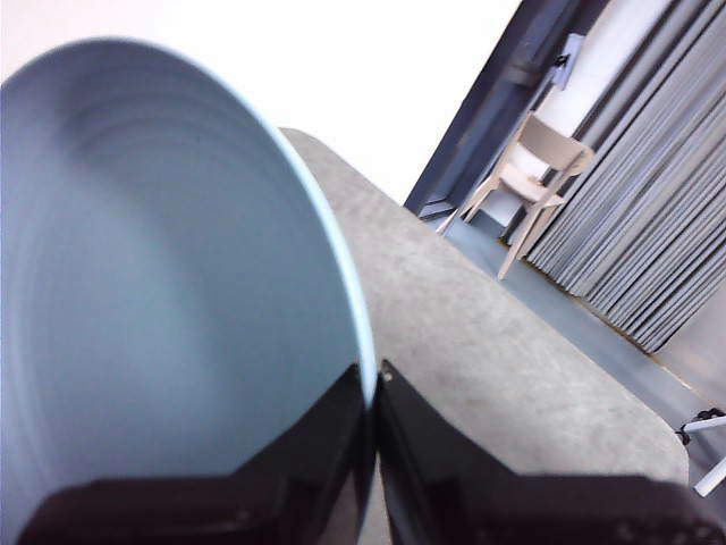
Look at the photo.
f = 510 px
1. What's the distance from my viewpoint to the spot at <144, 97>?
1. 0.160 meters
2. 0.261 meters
1. 0.160 meters
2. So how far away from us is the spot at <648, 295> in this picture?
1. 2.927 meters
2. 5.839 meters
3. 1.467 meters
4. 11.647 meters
1. 2.927 meters
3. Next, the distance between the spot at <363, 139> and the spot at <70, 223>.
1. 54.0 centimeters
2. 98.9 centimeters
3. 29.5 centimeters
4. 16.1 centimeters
2. 98.9 centimeters
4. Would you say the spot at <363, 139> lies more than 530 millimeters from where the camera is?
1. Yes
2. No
1. Yes
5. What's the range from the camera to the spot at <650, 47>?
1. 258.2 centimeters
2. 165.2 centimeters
1. 258.2 centimeters
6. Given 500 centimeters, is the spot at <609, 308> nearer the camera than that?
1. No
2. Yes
2. Yes
